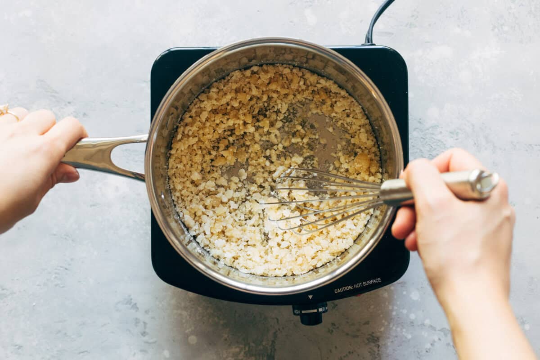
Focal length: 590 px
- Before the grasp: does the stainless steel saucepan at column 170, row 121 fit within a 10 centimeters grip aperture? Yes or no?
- no
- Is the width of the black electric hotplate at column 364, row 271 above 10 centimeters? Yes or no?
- yes
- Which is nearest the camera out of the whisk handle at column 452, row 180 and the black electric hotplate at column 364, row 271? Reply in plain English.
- Looking at the whisk handle at column 452, row 180 and the black electric hotplate at column 364, row 271, what sits nearer the lens is the whisk handle.
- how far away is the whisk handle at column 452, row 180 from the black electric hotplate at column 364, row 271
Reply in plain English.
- The straight-line distance between the black electric hotplate at column 364, row 271 and the whisk handle at column 452, row 180 is 17.2 centimeters.
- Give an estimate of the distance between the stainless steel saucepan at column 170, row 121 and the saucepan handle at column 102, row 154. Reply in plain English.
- The real-world distance between the stainless steel saucepan at column 170, row 121 and the saucepan handle at column 102, row 154 is approximately 7.7 centimeters.
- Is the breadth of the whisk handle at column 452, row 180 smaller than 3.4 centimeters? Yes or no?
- yes
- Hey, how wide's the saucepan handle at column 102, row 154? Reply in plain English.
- The physical width of the saucepan handle at column 102, row 154 comes out to 2.7 centimeters.
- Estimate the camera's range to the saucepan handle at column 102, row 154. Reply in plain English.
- The camera sees the saucepan handle at column 102, row 154 at a depth of 48.8 centimeters.
